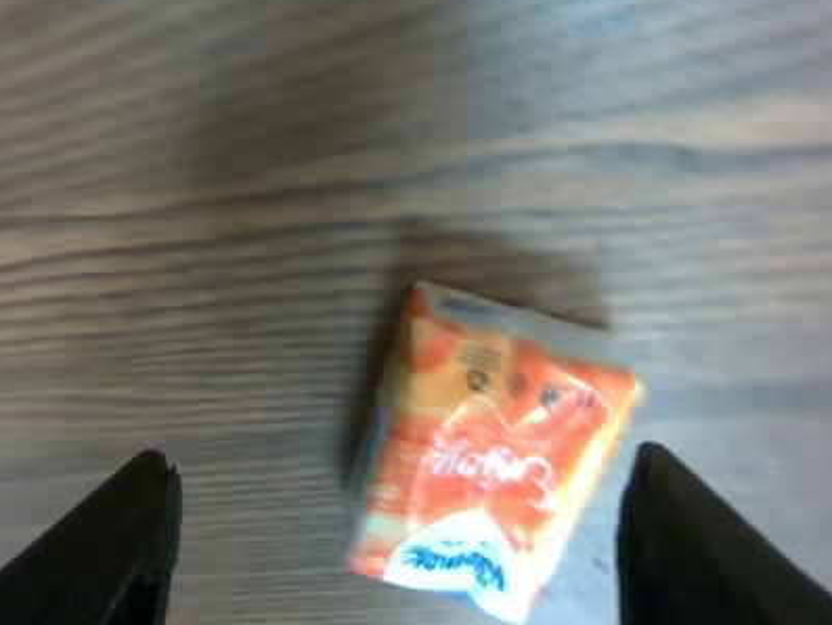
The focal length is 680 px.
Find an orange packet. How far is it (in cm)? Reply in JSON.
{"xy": [508, 397], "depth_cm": 15.0}
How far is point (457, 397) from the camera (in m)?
0.150
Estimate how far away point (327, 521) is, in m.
0.200
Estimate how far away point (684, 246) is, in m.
0.162
